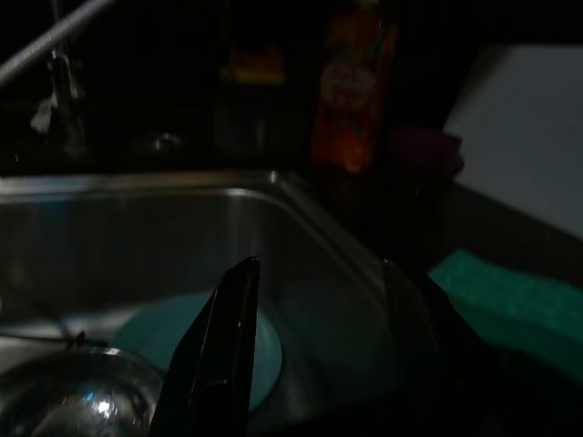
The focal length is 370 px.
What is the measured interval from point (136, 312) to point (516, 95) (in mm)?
582

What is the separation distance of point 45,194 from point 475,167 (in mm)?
546

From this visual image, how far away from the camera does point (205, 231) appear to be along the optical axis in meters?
0.497

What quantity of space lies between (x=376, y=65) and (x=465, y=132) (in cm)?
17.3

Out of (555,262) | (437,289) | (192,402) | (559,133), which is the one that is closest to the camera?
(192,402)

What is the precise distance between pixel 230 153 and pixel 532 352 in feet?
1.385

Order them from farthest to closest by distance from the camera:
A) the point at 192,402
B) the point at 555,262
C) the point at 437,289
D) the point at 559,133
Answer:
the point at 559,133
the point at 555,262
the point at 437,289
the point at 192,402

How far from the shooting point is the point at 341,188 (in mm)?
464

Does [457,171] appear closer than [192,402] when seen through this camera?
No

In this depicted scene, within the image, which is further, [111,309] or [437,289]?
[111,309]

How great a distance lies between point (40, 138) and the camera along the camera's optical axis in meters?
0.475

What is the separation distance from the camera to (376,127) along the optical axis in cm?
49.0

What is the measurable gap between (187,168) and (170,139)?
0.061 meters

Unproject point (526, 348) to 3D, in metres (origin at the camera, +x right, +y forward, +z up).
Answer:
(0.142, 0.220, -0.085)

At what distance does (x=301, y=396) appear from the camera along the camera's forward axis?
40.7 centimetres

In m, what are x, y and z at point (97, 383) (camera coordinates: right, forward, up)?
(-0.192, 0.353, -0.171)

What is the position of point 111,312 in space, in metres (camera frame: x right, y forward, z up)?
(-0.244, 0.487, -0.140)

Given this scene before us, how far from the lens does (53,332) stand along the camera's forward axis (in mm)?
449

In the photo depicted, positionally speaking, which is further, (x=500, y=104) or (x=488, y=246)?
(x=500, y=104)

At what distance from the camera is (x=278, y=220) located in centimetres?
46.4

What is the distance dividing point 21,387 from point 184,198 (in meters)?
0.257

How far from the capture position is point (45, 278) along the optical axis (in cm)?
44.6

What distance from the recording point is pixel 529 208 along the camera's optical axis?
17.36 inches
